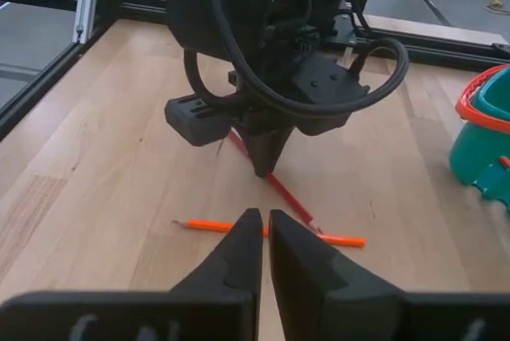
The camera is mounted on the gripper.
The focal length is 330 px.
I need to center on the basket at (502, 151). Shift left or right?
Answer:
right
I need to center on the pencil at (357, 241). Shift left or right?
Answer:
right
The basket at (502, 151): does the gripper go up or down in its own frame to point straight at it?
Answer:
down
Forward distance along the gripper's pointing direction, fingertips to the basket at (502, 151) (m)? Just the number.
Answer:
0.205
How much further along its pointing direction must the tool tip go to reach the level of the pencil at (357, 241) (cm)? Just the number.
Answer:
16.0
